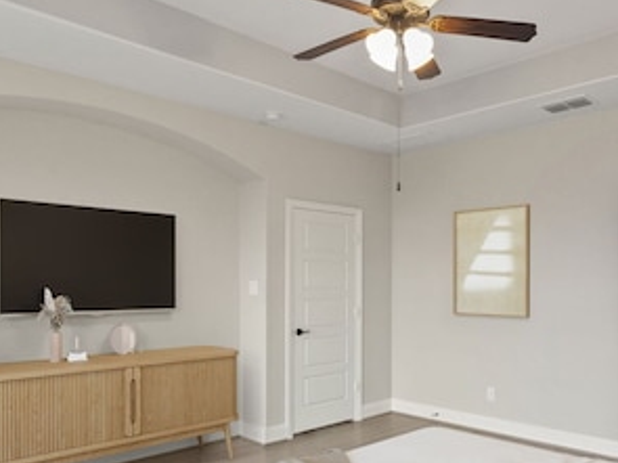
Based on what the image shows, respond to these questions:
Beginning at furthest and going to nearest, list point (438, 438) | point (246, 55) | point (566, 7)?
point (246, 55), point (566, 7), point (438, 438)

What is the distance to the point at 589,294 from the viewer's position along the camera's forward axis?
430 cm

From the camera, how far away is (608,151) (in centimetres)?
428

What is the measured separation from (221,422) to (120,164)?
81.0 inches

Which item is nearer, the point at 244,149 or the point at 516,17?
the point at 516,17

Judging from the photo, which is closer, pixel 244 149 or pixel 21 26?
pixel 21 26

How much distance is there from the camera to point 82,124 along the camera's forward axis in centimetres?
460

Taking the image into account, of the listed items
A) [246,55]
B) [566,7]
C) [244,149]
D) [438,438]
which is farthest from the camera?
[244,149]

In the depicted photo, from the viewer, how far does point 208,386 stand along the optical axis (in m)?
4.43

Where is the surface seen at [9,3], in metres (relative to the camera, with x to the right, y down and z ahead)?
(-1.39, -1.07, 3.26)

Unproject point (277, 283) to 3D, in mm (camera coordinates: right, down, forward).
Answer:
(-232, 463, 5114)

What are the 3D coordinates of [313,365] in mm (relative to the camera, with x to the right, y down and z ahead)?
(64, 1225, 5290)

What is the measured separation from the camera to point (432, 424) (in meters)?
5.13

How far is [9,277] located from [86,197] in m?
0.75

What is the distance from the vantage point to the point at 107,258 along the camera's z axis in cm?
460

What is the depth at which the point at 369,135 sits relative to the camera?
5298mm

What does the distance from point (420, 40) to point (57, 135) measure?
9.17 feet

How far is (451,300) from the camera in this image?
5364 mm

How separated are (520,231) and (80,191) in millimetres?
3403

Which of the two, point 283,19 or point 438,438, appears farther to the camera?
point 283,19

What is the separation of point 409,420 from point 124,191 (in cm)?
318

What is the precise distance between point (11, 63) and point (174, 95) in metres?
0.95

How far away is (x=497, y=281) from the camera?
16.3 feet
